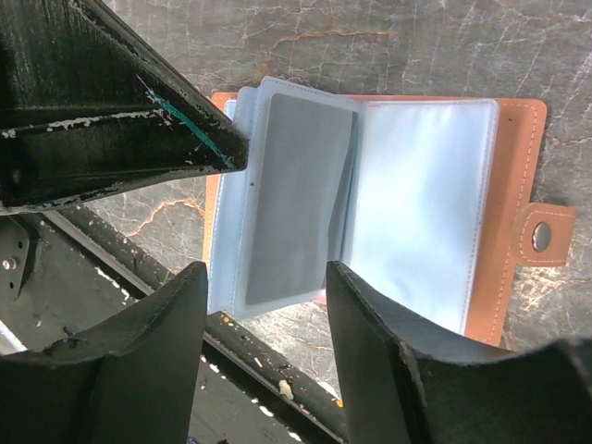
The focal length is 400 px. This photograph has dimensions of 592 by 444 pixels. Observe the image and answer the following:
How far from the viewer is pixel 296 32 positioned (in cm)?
20.3

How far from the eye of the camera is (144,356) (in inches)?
2.79

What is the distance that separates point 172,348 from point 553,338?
0.155 metres

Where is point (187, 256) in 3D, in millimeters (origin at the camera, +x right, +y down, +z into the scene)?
(-69, 22, 248)

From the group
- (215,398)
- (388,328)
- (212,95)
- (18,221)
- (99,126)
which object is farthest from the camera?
(18,221)

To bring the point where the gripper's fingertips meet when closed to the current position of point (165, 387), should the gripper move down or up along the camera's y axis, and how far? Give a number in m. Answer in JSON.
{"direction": "down", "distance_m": 0.018}

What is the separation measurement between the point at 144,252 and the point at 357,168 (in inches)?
6.41

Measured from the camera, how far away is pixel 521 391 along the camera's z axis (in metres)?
0.040

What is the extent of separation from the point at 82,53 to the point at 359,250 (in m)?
0.137

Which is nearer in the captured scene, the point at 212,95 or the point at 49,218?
the point at 212,95

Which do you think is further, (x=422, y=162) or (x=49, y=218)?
(x=49, y=218)

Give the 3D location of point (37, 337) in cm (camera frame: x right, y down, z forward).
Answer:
(-21.6, 9.6, 31.7)

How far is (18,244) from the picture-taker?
310 millimetres

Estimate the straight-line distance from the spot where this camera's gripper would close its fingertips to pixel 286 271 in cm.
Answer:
2.3

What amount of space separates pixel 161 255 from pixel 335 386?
0.135 meters

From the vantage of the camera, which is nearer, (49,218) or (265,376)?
(265,376)

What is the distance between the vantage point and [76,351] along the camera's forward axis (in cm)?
6.6

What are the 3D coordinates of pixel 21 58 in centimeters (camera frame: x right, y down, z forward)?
(-7.1, -4.2, 9.8)

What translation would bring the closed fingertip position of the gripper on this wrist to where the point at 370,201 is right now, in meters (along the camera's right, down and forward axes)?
(0.045, -0.027, 0.037)

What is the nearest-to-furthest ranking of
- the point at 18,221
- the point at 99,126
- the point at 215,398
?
the point at 99,126 < the point at 215,398 < the point at 18,221

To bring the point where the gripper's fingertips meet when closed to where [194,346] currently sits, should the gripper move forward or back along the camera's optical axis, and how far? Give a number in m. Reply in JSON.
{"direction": "back", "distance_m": 0.035}

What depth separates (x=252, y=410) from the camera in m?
0.236

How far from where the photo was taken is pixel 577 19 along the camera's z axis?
0.511 feet

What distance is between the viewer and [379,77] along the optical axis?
188 millimetres

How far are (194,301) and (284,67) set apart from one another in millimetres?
141

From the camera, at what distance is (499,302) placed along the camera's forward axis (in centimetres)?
17.1
